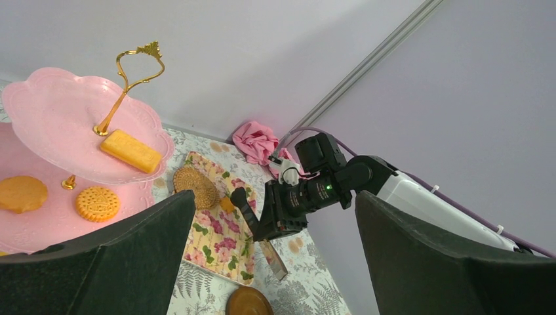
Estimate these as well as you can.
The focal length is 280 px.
Moving left or right — which one takes the gripper toward the cake stand at <58, 103>?
left
Does shifting the gripper rightward move it away from the orange biscuit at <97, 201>? Return a boolean.
True
Would the fingertips go beyond being level with the cake stand at <58, 103> if the gripper moved 6cm the way it points? Return a boolean.
False
To put the cake stand at <58, 103> at the orange biscuit, which way in the frame must it move? Answer with up or down.
down
Does the gripper overshoot the orange biscuit with its fingertips when it advances 5.7cm in its pointing direction? Return a boolean.
False
